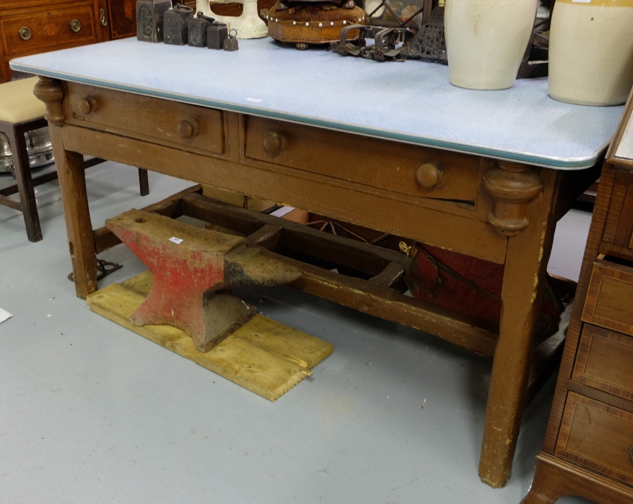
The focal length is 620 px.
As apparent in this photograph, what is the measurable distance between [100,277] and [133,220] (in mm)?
478

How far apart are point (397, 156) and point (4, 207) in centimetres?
249

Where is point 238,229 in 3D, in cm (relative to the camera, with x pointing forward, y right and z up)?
(248, -31, 9)

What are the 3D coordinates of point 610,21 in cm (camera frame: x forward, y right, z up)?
(129, 61, 48)

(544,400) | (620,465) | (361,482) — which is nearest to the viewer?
(620,465)

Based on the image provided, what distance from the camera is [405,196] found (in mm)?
1399

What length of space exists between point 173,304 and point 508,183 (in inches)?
49.6

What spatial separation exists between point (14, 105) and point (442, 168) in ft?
6.77

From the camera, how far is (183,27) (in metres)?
2.11

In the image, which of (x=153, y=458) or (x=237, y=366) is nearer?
(x=153, y=458)

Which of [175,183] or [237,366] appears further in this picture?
[175,183]

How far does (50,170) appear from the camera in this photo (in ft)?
11.6

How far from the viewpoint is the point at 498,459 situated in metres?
1.52

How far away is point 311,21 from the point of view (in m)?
1.95

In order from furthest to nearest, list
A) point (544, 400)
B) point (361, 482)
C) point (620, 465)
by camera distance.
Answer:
point (544, 400) → point (361, 482) → point (620, 465)

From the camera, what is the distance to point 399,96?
1456 mm

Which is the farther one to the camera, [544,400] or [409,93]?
[544,400]

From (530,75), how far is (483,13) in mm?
314

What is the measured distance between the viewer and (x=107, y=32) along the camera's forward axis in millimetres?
3949

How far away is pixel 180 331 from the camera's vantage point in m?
2.10

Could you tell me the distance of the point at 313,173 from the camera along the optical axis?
152 cm

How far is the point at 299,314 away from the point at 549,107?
3.93 feet

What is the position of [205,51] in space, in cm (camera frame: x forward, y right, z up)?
(203, -36, 66)
